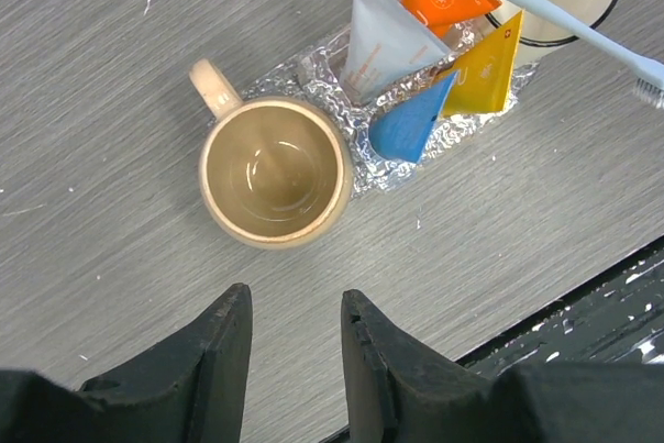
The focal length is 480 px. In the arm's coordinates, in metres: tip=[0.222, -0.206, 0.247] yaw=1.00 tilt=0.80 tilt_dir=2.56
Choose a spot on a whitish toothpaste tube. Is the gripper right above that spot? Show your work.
Whitish toothpaste tube: pixel (394, 47)
Where the gripper would land: (295, 249)
Offset right in the image ~ 0.046 m
Offset up in the image ~ 0.101 m
Image right, in the arm's axes = (cos(yaw), sin(yaw)) = (cos(1.00), sin(1.00)) = (0.540, 0.841)
Image up, in the arm's axes = (-sin(yaw), cos(yaw)) = (-0.841, 0.540)
Move = offset right * image right + offset up * image up = 0.046 * (0.540, 0.841) + 0.101 * (-0.841, 0.540) = (-0.060, 0.093) m
Goal = tip + move = (0.222, -0.206) + (-0.060, 0.093) = (0.162, -0.113) m
Distance to move = sqrt((-0.060)**2 + 0.093**2) = 0.111 m
Lined up (within 0.02 m)? 0.111 >= 0.02, so no
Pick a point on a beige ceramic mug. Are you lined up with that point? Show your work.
Beige ceramic mug: pixel (274, 163)
Where the gripper would land: (295, 249)
Offset right in the image ~ -0.016 m
Offset up in the image ~ 0.059 m
Image right, in the arm's axes = (cos(yaw), sin(yaw)) = (cos(1.00), sin(1.00)) = (0.540, 0.841)
Image up, in the arm's axes = (-sin(yaw), cos(yaw)) = (-0.841, 0.540)
Move = offset right * image right + offset up * image up = -0.016 * (0.540, 0.841) + 0.059 * (-0.841, 0.540) = (-0.058, 0.018) m
Goal = tip + move = (0.222, -0.206) + (-0.058, 0.018) = (0.164, -0.188) m
Distance to move = sqrt((-0.058)**2 + 0.018**2) = 0.061 m
Lined up (within 0.02 m)? 0.061 >= 0.02, so no
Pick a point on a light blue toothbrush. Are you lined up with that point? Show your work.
Light blue toothbrush: pixel (660, 80)
Where the gripper would land: (295, 249)
Offset right in the image ~ 0.171 m
Offset up in the image ~ 0.086 m
Image right, in the arm's axes = (cos(yaw), sin(yaw)) = (cos(1.00), sin(1.00)) = (0.540, 0.841)
Image up, in the arm's axes = (-sin(yaw), cos(yaw)) = (-0.841, 0.540)
Move = offset right * image right + offset up * image up = 0.171 * (0.540, 0.841) + 0.086 * (-0.841, 0.540) = (0.020, 0.190) m
Goal = tip + move = (0.222, -0.206) + (0.020, 0.190) = (0.242, -0.016) m
Distance to move = sqrt(0.020**2 + 0.190**2) = 0.191 m
Lined up (within 0.02 m)? 0.191 >= 0.02, so no
